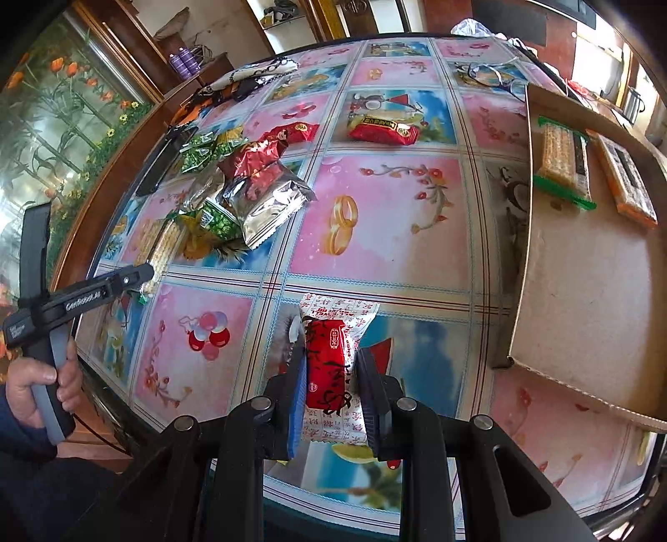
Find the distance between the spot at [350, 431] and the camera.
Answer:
101 millimetres
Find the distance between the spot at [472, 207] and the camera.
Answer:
166 millimetres
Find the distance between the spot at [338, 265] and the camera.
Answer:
180 millimetres
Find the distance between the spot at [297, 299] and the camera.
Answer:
179 millimetres
